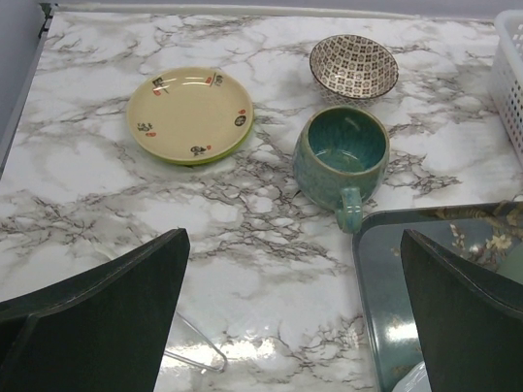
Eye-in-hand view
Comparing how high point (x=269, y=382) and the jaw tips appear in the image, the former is lower.
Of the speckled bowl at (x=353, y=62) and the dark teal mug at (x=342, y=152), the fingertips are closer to the dark teal mug.
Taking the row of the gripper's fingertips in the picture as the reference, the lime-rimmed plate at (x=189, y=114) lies above it.
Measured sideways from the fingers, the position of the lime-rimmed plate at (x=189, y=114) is 0.15 m to the left.
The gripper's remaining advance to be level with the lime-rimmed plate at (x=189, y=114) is 0.31 m.
